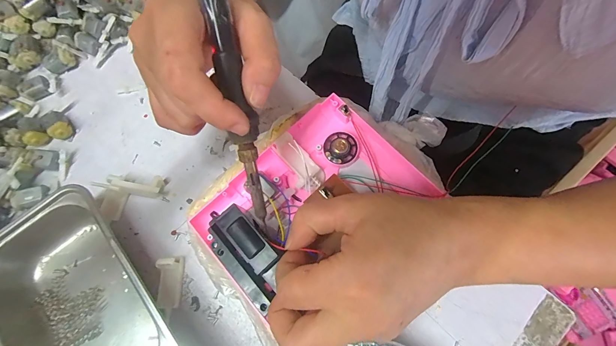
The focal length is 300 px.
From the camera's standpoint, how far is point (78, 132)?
12.23 inches

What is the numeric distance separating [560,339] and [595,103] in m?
0.183

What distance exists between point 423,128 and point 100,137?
32.0cm

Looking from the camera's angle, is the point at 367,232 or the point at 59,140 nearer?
the point at 367,232

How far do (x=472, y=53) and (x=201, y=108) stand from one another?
0.184 m

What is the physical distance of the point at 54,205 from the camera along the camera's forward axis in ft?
0.811

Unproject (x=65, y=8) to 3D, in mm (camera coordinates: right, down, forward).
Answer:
(-262, -178, 320)

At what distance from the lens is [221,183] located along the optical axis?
24.8 cm

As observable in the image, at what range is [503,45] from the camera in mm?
197

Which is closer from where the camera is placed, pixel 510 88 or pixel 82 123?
pixel 510 88

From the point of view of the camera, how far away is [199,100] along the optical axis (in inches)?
6.08

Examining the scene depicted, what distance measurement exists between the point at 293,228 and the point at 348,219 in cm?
3.7

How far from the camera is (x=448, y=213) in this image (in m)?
0.176

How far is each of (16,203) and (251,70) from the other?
27.2 cm

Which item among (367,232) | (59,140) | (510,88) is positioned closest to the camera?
(367,232)

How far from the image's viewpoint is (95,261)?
0.874 ft

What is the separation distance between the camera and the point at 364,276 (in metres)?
0.147

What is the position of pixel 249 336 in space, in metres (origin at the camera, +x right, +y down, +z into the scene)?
(-0.049, 0.137, 0.247)

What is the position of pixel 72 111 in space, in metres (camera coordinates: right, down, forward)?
(-0.253, -0.067, 0.318)

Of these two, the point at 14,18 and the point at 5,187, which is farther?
the point at 14,18

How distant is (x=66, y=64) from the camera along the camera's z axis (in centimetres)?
32.5

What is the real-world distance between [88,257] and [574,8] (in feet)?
1.286

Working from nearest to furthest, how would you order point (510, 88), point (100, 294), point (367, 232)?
1. point (367, 232)
2. point (510, 88)
3. point (100, 294)
